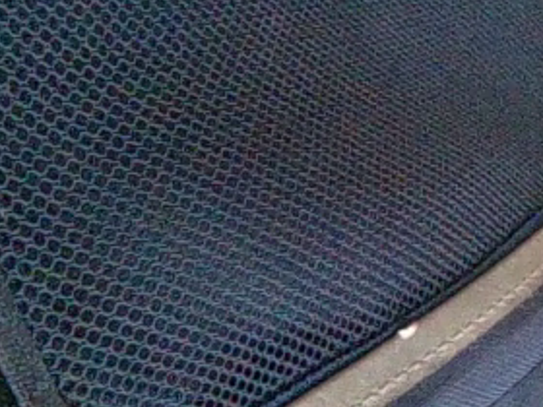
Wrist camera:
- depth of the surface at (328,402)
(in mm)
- Approximately 127 mm
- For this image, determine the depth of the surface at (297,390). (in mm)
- Approximately 126 mm
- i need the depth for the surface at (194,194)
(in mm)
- Approximately 126 mm
